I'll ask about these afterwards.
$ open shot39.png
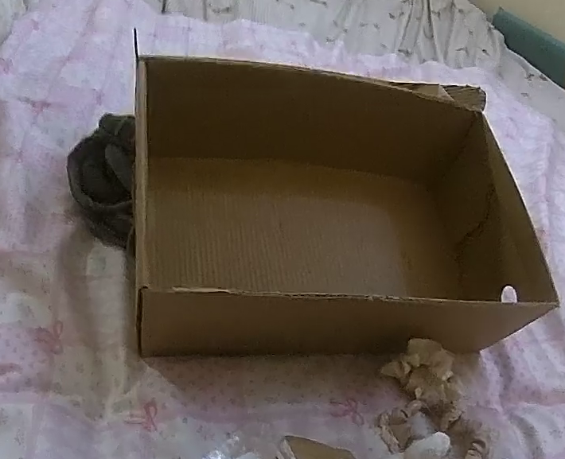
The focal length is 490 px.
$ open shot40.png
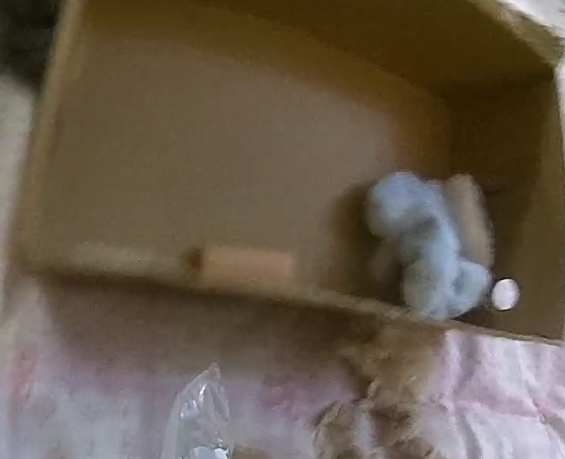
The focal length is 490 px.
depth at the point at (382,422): 251 mm
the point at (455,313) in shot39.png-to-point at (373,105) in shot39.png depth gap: 96 mm
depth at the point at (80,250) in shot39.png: 362 mm
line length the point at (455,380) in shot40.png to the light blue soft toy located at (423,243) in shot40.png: 116 mm
